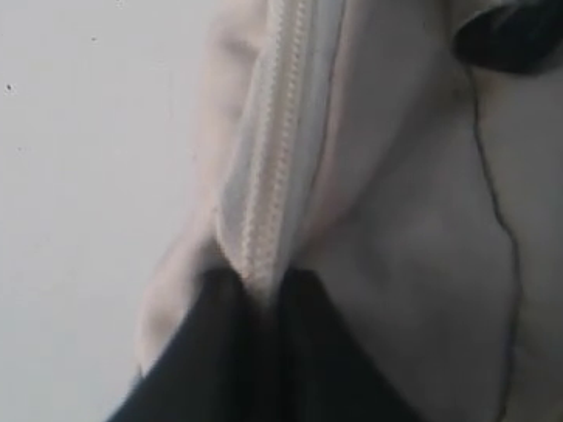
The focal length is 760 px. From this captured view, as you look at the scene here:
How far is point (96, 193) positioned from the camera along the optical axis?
0.341 m

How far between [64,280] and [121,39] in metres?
0.117

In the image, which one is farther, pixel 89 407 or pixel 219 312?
pixel 89 407

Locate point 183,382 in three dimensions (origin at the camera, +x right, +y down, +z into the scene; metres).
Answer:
(-0.011, 0.019, 0.086)

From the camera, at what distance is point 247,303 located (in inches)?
4.18

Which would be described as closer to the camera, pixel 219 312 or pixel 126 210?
pixel 219 312

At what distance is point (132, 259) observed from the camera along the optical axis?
326mm

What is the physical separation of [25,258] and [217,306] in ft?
0.862

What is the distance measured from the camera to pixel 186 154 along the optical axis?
0.332 metres

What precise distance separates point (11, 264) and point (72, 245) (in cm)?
3.2

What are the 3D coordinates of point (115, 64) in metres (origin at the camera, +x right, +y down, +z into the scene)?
(-0.080, -0.070, 0.359)

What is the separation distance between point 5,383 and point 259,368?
25.8 centimetres

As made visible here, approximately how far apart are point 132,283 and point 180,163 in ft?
0.178

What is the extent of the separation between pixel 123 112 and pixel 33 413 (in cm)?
13.3

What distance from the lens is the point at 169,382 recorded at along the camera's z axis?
0.284 feet

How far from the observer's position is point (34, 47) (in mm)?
379

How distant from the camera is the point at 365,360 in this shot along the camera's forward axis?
94mm

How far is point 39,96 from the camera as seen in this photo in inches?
14.51

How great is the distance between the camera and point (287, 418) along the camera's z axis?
0.080m

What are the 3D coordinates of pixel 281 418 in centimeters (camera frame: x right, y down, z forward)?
(0.0, 2.2, 8.7)
